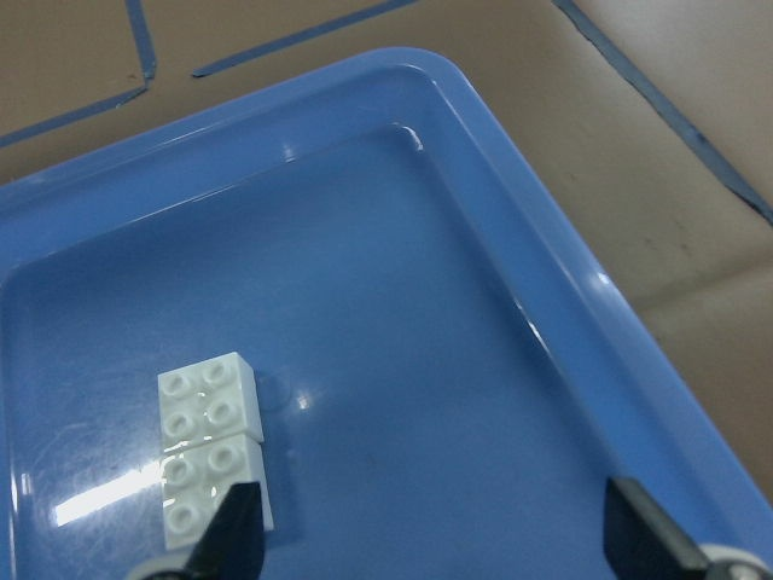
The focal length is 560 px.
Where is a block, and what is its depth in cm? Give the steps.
Position in the image: (208, 398)
Endpoints: (159, 407), (256, 396)
Size in the image = √((256 - 159)² + (407 - 396)²) = 98 px
Actual size ≈ 3.8 cm
Distance = focal length · actual size / size in the image = 560 · 3.8 / 98 = 21.7 cm
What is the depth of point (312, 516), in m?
0.218
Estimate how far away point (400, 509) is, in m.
0.214
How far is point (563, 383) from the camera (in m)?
0.222
